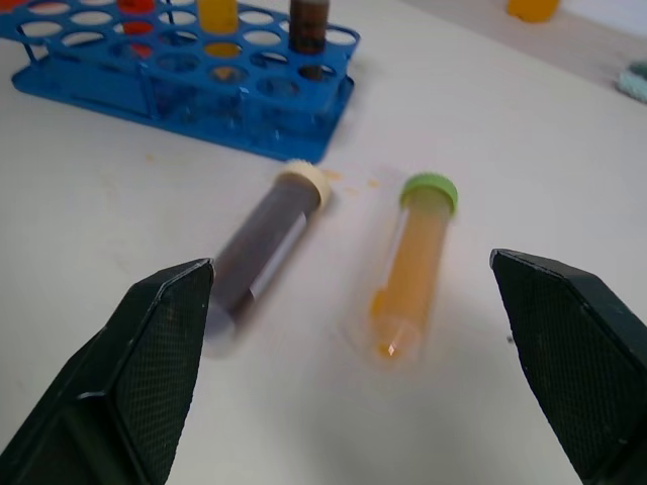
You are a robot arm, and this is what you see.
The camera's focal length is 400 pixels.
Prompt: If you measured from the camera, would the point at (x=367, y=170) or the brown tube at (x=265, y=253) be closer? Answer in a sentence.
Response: Of the point at (x=367, y=170) and the brown tube at (x=265, y=253), the camera is closer to the brown tube at (x=265, y=253).

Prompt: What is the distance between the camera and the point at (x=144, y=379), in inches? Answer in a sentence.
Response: The range from the camera to the point at (x=144, y=379) is 2.5 inches.

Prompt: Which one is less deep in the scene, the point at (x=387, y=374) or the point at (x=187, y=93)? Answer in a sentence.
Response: Looking at the point at (x=387, y=374) and the point at (x=187, y=93), the camera sits closer to the point at (x=387, y=374).

